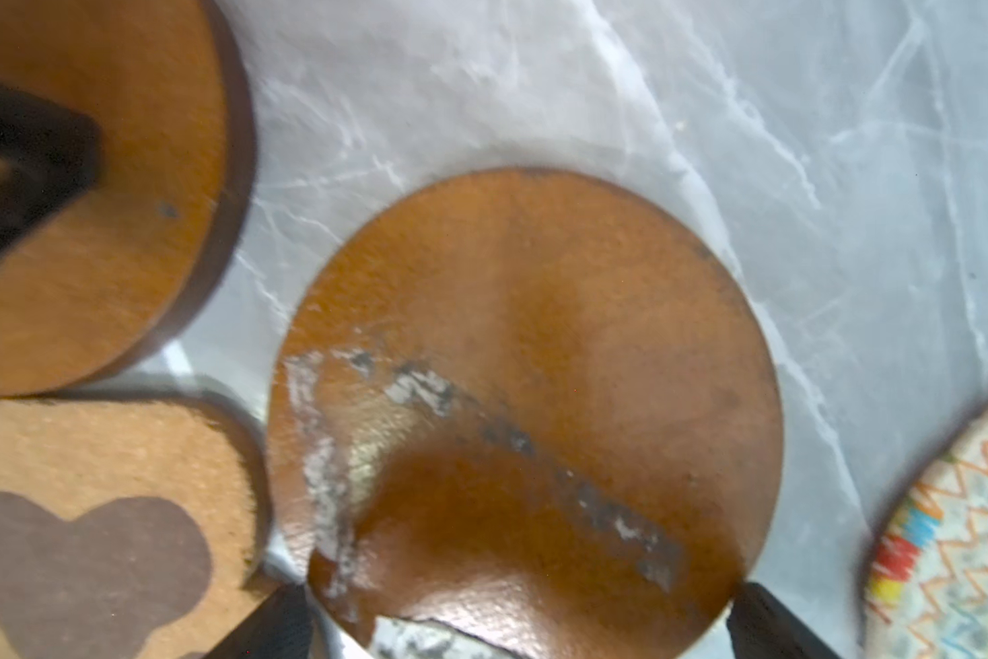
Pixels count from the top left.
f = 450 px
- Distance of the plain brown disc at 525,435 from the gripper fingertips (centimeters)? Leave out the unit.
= 3.3
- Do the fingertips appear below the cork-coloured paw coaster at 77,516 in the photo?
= Yes.
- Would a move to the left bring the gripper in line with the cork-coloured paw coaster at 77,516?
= Yes.
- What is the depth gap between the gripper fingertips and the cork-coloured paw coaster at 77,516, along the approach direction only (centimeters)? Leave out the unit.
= 1.8
